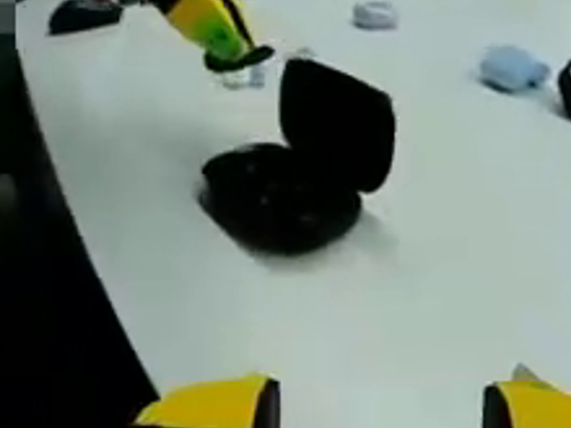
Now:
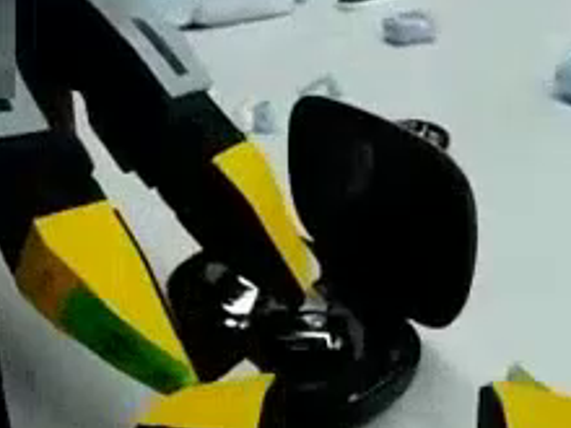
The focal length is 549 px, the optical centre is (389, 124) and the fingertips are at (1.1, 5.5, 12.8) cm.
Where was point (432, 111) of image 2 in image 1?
[383, 83]
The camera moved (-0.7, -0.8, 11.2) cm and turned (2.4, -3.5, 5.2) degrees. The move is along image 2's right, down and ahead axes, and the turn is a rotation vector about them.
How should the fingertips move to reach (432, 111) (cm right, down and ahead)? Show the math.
Same point in image 1: (383, 83)
Lens distortion: too large to triangulate
Depth by eye ≈ 34.1 cm
Right of the camera = (x - centre x) · depth / focal length = (432 - 389) · 34.1 / 549 = 2.7 cm
Down from the camera = (y - centre y) · depth / focal length = (111 - 124) · 34.1 / 549 = -0.8 cm
Offset = (right, down, depth) - fingertips = (2.7, -0.8, 34.1) - (1.1, 5.5, 12.8) = (1.6, -6.3, 21.3) cm
Between the fingers? no
